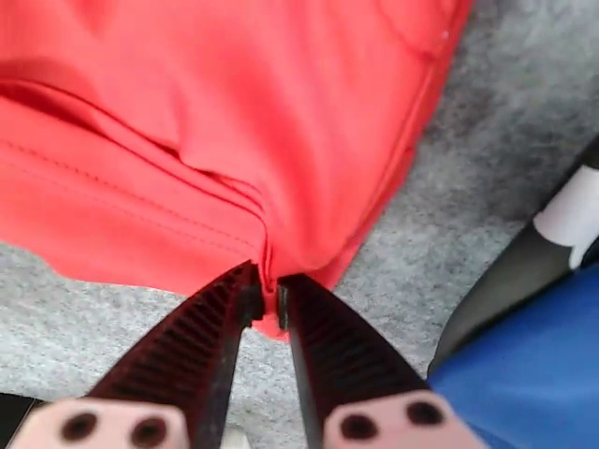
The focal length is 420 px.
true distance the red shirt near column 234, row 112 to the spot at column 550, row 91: 3.0 inches.
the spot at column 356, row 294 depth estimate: 6.2 inches.
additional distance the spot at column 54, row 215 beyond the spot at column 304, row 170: 1.1 inches.
